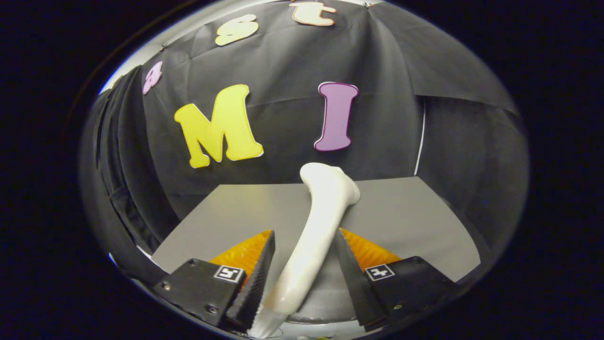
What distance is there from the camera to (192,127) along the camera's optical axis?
0.45 metres

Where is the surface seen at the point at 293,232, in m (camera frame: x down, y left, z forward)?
(0.099, 0.018, 0.203)

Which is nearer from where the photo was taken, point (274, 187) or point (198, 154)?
point (274, 187)

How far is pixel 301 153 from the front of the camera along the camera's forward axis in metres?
0.54

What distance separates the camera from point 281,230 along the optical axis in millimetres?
207

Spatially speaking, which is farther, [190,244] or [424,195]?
[424,195]

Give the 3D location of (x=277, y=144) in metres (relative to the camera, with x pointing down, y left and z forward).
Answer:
(-0.109, 0.102, 0.518)

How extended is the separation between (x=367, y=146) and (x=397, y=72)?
1.135ft

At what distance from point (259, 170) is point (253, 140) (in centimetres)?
13.2

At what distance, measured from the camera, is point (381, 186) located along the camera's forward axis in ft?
0.95

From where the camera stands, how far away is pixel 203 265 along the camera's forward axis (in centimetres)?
6.0

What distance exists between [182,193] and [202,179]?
0.22 metres

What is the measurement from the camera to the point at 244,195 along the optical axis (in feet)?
1.03

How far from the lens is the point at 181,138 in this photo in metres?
0.47

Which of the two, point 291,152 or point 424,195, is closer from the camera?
point 424,195

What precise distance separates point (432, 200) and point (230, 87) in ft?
2.22

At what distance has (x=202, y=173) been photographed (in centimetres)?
55.4
